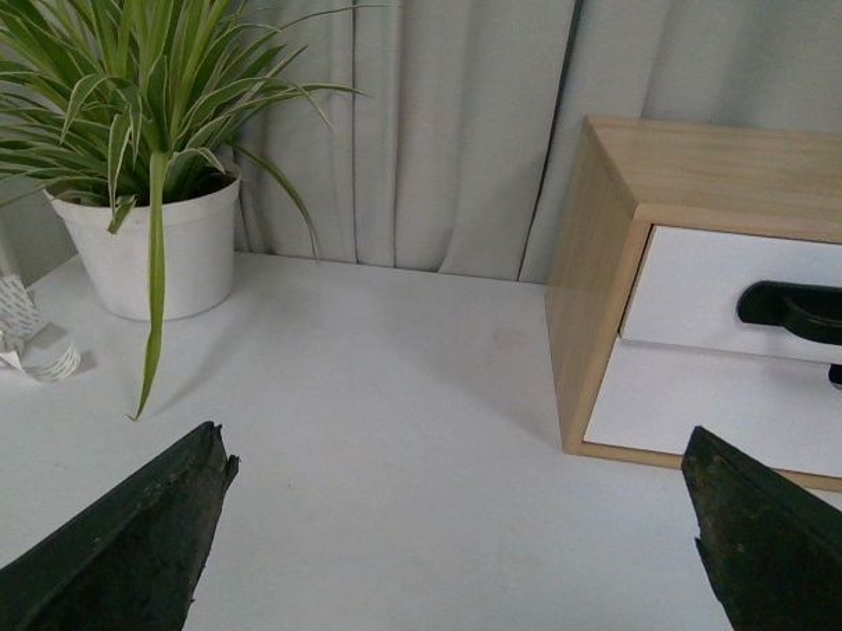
Moving straight along its axis, the tool tip reaches the level of the handle near <806, 311> after 0.207 m.
For the fingertips to be even with the drawer near <695, 273>, the arm must advance 0.232 m.
To center on the handle near <806, 311>, the arm must translate right.
The left/right displacement of the drawer near <695, 273> relative to the tool tip is 0.172 m right.
